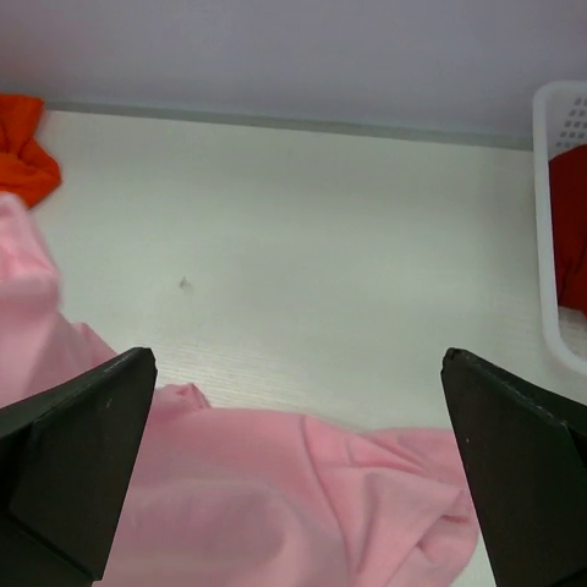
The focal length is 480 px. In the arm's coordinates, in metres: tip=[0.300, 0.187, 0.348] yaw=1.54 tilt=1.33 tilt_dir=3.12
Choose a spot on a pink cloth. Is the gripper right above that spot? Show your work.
Pink cloth: pixel (325, 526)
Where the gripper would land: (322, 479)
Offset right in the picture ~ 0.002 m
Offset up in the picture ~ -0.041 m
Picture right, in the arm's axes = (cos(yaw), sin(yaw)) = (cos(1.54), sin(1.54)) = (0.031, 1.000)
Picture up, in the arm's axes = (-sin(yaw), cos(yaw)) = (-1.000, 0.031)
Move = offset right * picture right + offset up * picture up = 0.002 * (0.031, 1.000) + (-0.041) * (-1.000, 0.031) = (0.041, 0.001) m
Goal = tip + move = (0.300, 0.187) + (0.041, 0.001) = (0.341, 0.188) m
Distance to move = sqrt(0.041**2 + 0.001**2) = 0.041 m
Lined up (within 0.02 m)? 0.041 >= 0.02, so no
